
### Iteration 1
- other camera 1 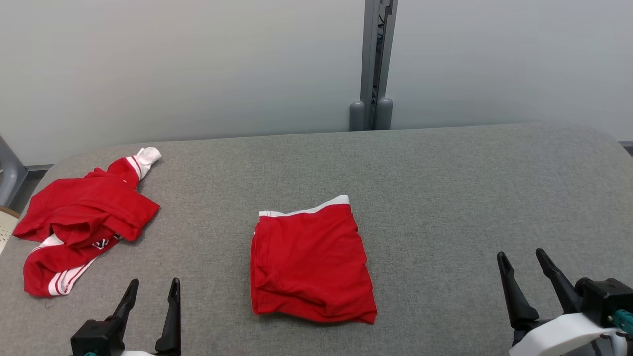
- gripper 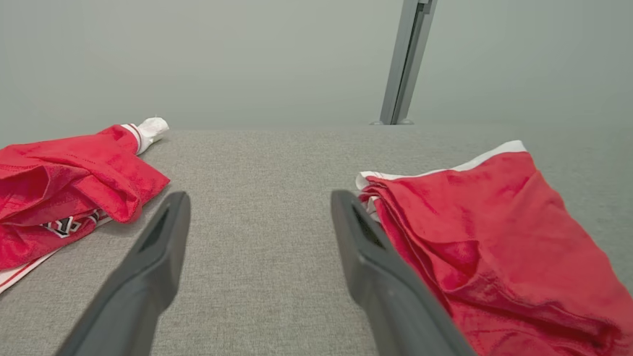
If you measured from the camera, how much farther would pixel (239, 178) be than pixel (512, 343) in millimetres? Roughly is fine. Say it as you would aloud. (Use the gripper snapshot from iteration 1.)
one hundred sixty-eight millimetres

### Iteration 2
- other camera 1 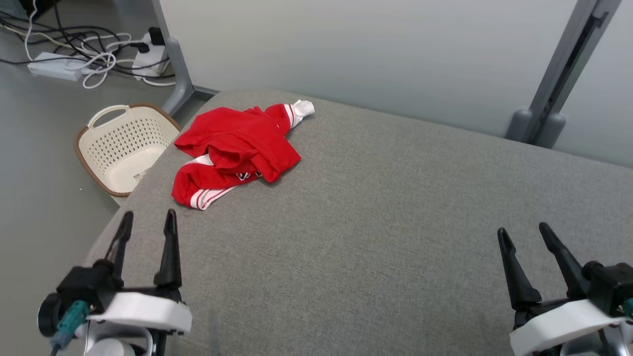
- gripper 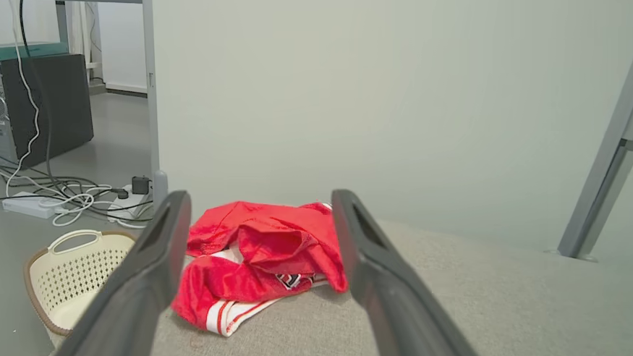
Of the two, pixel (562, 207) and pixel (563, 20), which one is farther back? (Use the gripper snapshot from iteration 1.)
pixel (563, 20)
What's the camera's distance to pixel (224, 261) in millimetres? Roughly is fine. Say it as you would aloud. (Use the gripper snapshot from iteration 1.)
two hundred seventy-one millimetres
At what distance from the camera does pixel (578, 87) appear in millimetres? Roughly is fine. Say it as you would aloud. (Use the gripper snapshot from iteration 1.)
eight hundred eighty-eight millimetres
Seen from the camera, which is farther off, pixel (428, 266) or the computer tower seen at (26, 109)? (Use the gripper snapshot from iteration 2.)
the computer tower seen at (26, 109)
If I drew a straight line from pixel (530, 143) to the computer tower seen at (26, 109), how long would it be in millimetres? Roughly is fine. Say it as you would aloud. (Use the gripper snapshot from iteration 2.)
one thousand eight hundred one millimetres
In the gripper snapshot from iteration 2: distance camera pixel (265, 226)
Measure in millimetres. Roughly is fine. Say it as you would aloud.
three hundred fifty-eight millimetres
